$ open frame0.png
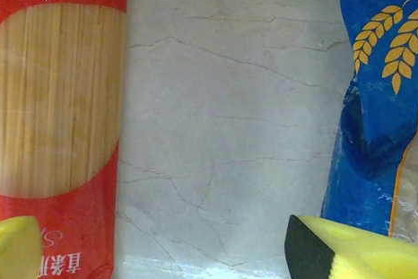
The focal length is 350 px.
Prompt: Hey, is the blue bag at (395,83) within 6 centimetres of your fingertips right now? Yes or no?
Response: no

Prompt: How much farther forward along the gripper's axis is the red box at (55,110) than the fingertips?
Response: About 11.0 centimetres.

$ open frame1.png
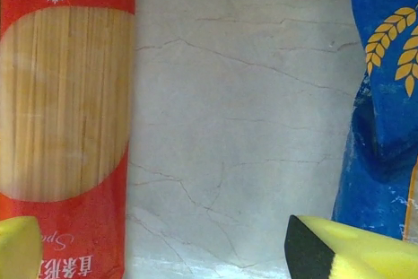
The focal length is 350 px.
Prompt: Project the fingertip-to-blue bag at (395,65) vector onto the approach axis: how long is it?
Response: 7.7 centimetres.

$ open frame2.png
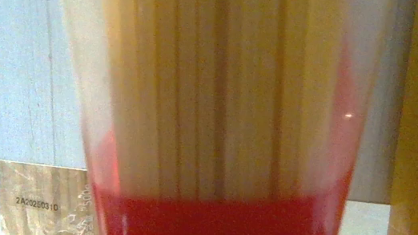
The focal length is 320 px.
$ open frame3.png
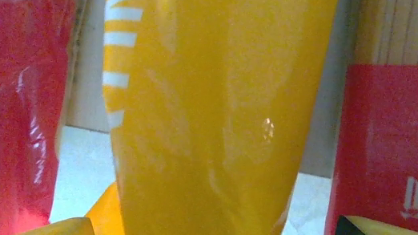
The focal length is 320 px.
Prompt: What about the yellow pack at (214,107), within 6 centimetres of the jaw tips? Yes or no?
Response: yes

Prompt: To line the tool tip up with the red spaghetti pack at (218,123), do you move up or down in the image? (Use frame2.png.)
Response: Needs to go up.

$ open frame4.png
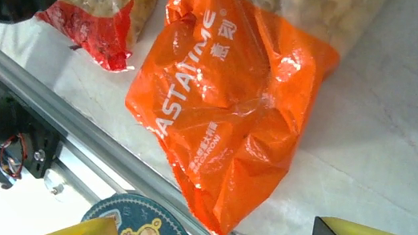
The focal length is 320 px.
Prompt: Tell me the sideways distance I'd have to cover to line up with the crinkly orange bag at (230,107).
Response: Roughly 1.3 centimetres right for the crinkly orange bag at (230,107).

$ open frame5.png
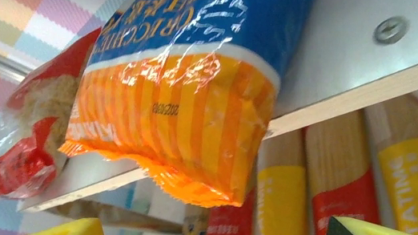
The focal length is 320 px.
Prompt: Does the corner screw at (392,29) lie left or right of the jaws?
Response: My answer: right.

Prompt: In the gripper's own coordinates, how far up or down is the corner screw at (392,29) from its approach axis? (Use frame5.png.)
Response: The corner screw at (392,29) is 4.9 centimetres up.

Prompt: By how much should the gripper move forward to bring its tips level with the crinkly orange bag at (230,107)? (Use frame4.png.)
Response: Estimated 14.8 centimetres.

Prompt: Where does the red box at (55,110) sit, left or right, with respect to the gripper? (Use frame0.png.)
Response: Easy: left.

